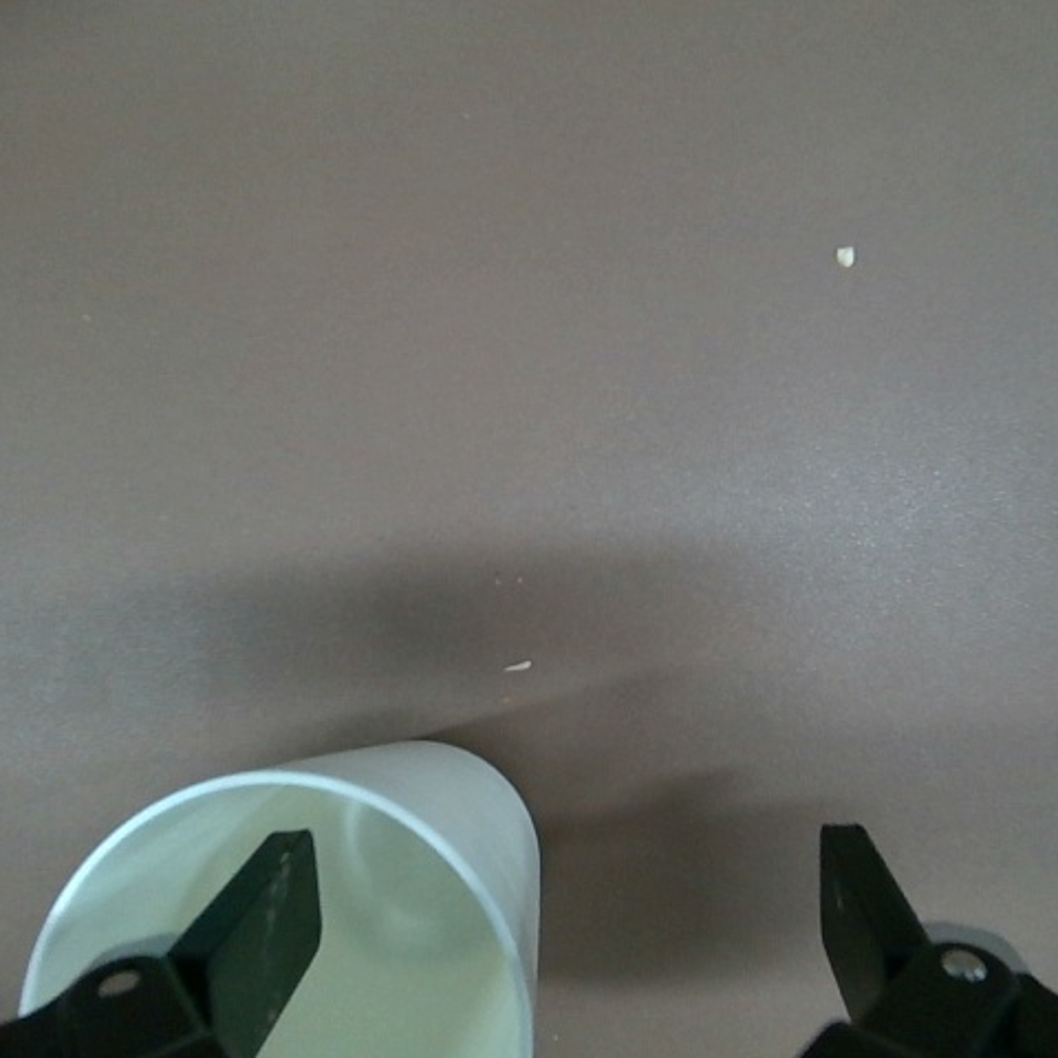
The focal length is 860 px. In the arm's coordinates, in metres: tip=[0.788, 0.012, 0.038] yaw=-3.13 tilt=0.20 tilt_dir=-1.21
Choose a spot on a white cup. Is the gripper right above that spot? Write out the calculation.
White cup: pixel (422, 970)
Spot straight below the gripper: (590, 794)
Offset right in the picture: about -0.040 m
Offset up in the picture: about -0.042 m
Picture right, in the arm's axes = (cos(yaw), sin(yaw)) = (cos(-3.13), sin(-3.13)) = (-1.000, -0.012)
Picture up, in the arm's axes = (-sin(yaw), cos(yaw)) = (0.012, -1.000)
Move = offset right * picture right + offset up * picture up = -0.040 * (-1.000, -0.012) + (-0.042) * (0.012, -1.000) = (0.039, 0.042) m
Target = tip + move = (0.788, 0.012) + (0.039, 0.042) = (0.827, 0.054) m
Length of the move = sqrt(0.039^2 + 0.042^2) = 0.057 m
Lined up (within 0.02 m)? 0.057 >= 0.02, so no
